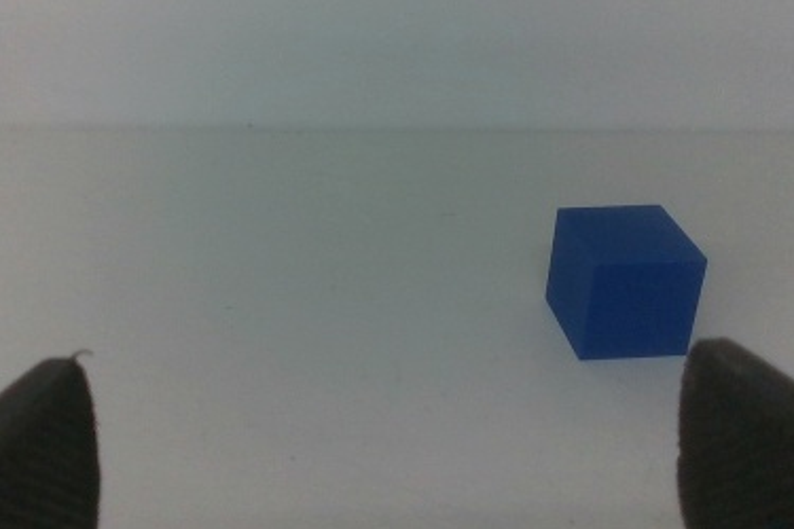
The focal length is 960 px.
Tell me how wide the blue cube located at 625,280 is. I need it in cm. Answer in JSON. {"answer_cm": 7}
